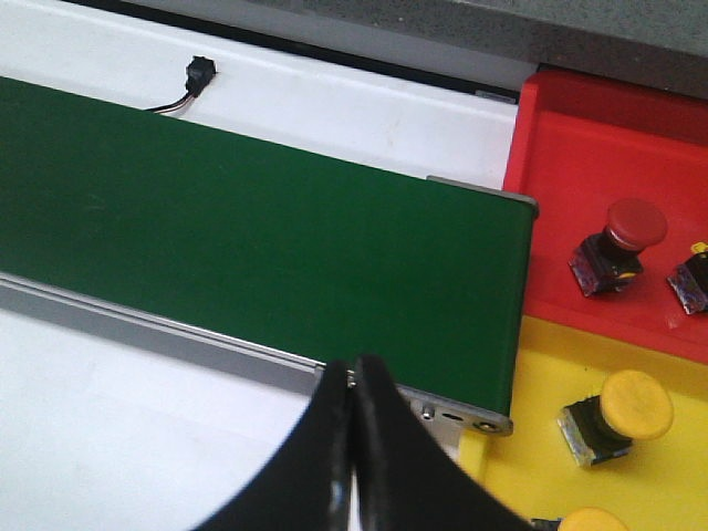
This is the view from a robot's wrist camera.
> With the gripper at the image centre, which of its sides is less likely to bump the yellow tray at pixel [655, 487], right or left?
left
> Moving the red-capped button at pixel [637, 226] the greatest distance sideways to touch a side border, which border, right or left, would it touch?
left
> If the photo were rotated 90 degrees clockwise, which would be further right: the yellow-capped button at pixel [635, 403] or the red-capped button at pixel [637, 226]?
the red-capped button
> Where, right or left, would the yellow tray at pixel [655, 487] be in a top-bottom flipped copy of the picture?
right
